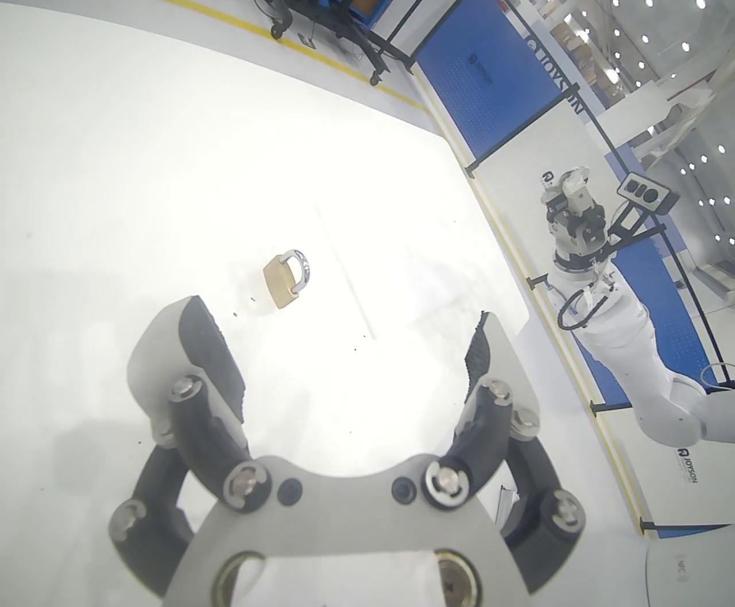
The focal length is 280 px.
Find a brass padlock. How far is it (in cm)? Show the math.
Pixel: (284, 289)
Endpoints: (277, 255), (298, 296)
Apparent size = √((298 - 277)² + (296 - 255)²) = 46 px
Real size ≈ 4.2 cm
Distance from the camera = focal length × real size / apparent size = 280 × 4.2 / 46 = 25.6 cm
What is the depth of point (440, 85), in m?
2.990
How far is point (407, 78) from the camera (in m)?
3.140
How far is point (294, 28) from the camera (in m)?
1.895
